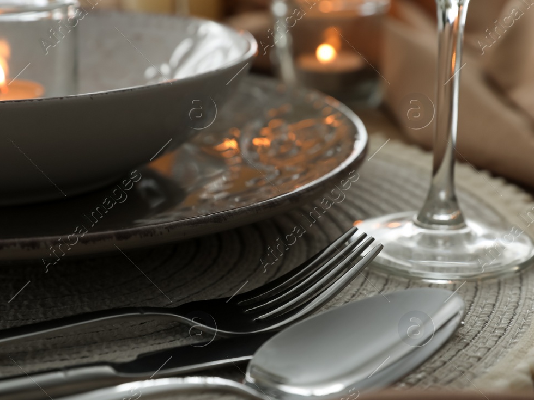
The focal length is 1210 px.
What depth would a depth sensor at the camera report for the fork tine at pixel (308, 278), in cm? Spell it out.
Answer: Thirty-eight centimetres
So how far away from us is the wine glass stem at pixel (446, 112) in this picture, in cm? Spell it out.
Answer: Forty-three centimetres
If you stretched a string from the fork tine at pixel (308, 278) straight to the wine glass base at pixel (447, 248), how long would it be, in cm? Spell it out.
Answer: Six centimetres
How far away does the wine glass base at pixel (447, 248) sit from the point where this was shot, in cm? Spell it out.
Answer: Forty-two centimetres
